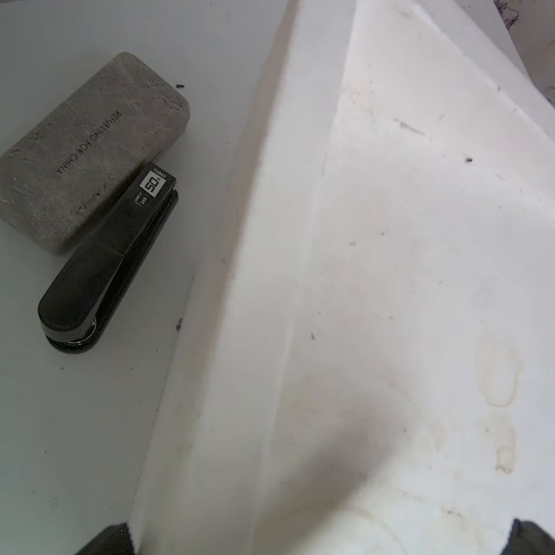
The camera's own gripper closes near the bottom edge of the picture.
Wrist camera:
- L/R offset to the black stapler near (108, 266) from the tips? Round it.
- left by 0.15 meters
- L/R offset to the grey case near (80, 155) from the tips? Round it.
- left by 0.18 meters
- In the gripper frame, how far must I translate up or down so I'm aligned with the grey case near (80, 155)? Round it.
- up by 0.07 meters
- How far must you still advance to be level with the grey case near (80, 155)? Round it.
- 0.25 meters
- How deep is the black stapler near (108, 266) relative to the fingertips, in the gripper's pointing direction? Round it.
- 0.19 meters
